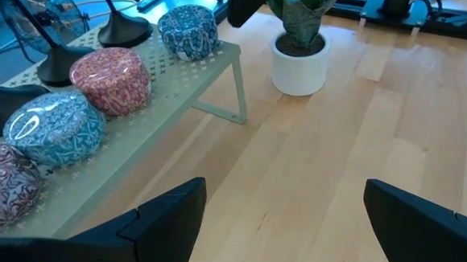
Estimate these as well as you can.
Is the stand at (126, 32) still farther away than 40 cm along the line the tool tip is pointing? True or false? False
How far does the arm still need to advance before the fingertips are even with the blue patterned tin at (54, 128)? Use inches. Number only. 3.5
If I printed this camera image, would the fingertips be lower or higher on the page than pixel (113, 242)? Higher
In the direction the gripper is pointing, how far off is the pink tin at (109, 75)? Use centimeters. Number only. 13.5
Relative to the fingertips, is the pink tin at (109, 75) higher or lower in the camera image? Higher
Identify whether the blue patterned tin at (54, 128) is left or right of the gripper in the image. left
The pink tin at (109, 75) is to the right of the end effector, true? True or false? False
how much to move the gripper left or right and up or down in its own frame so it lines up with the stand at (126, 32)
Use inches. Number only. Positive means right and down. (-7.0, -3.0)
